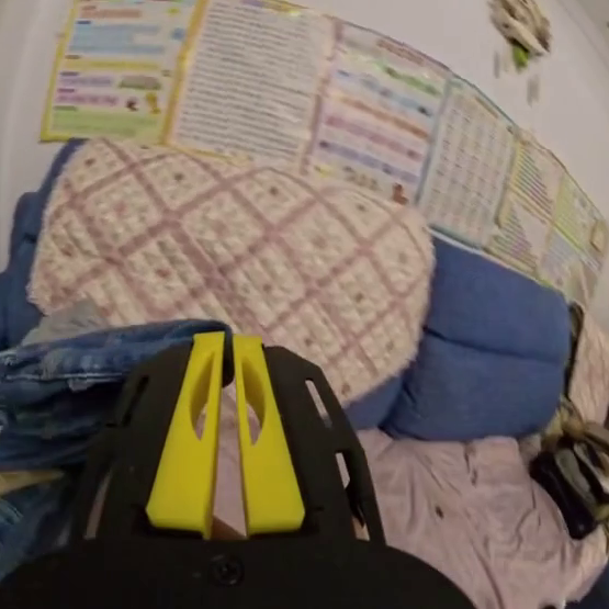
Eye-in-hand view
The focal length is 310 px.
Query: What's the depth to point (x=404, y=192)? Report lengths in meters.
Result: The camera is separated from point (x=404, y=192) by 2.35 m.
Query: What's the z-distance of point (x=352, y=109) from the camera? Report lengths in meters.
Result: From the viewpoint of this photo, point (x=352, y=109) is 2.07 m away.
Query: Point (x=340, y=326) — depth? Report lengths in meters.
Result: From the viewpoint of this photo, point (x=340, y=326) is 1.40 m away.
Query: Nearer to camera: point (x=120, y=89), or point (x=97, y=201)?
Result: When point (x=120, y=89) and point (x=97, y=201) are compared by distance to the camera, the closer is point (x=97, y=201).
Query: How far does the camera sit from point (x=396, y=514)? Report lengths in meters.
Result: Along the camera's viewing axis, point (x=396, y=514) is 1.24 m out.
Query: In this picture, how far from the camera is point (x=18, y=232)? Report lengths in meters.
Result: The scene depth at point (x=18, y=232) is 1.02 m.
Query: I need the actual distance from point (x=97, y=201) to point (x=340, y=326), not the on-screen one. Report lengths in meters.
Result: Between point (x=97, y=201) and point (x=340, y=326), the distance is 1.21 m.
